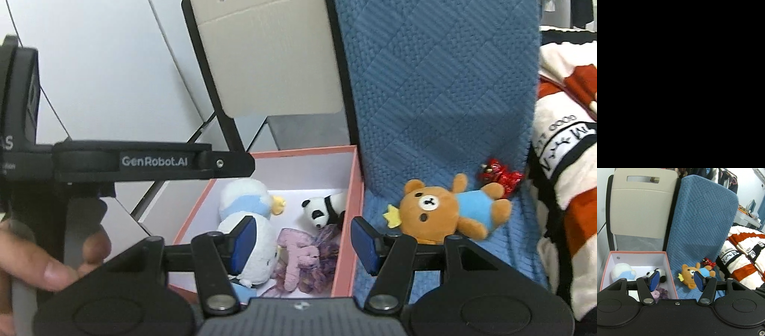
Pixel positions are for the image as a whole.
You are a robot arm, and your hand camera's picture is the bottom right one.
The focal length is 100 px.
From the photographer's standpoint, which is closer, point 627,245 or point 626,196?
point 626,196

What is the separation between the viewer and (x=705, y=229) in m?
0.517

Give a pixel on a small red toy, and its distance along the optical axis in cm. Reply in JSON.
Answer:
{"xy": [708, 261], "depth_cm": 65.8}

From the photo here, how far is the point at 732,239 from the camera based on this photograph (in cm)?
73.0

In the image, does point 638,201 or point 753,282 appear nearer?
point 638,201

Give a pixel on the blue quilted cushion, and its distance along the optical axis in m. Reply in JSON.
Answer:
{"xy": [703, 219], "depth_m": 0.480}

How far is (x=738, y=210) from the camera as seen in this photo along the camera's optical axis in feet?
6.677

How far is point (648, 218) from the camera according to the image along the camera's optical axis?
43.6 centimetres

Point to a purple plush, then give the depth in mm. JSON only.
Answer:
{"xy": [659, 294], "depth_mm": 429}

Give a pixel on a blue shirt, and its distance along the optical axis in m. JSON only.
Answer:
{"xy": [704, 272], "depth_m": 0.576}

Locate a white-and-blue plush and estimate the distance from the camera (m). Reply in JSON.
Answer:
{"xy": [622, 271], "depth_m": 0.374}

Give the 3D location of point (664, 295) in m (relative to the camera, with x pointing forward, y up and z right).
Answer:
(0.431, -0.210, -0.077)

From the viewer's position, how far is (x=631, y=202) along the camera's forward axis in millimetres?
371

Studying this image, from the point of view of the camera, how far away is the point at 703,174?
1113mm

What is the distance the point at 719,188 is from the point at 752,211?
9.678 feet

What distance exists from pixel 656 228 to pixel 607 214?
28.6 centimetres

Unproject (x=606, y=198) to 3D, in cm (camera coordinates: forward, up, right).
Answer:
(31.8, 26.6, -36.3)

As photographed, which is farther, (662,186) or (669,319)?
(662,186)

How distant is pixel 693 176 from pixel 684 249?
1.296 ft

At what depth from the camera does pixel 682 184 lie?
348 mm

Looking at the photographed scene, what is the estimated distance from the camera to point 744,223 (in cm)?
213.6

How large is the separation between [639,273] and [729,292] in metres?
0.544

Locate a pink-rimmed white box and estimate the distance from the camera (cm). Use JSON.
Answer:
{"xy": [639, 252], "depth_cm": 48.9}
